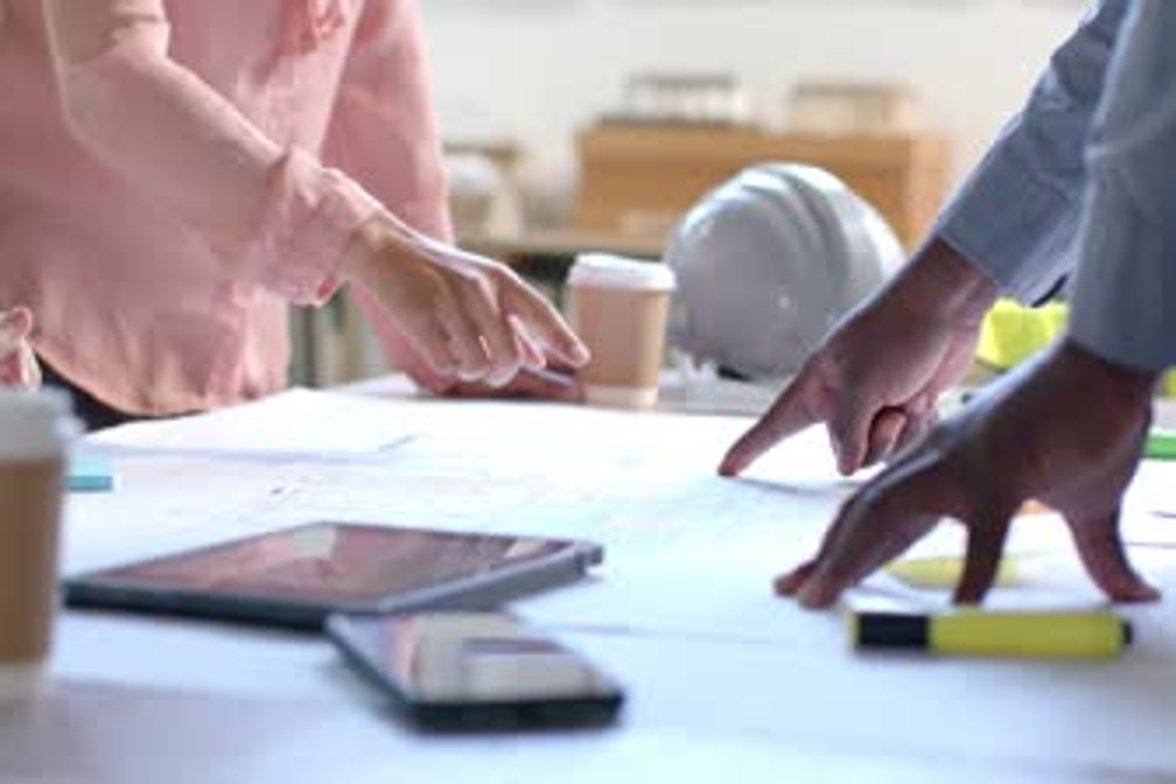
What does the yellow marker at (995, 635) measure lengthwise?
0.5 feet.
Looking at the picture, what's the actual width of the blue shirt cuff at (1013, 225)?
0.3 feet.
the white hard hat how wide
0.6 feet.
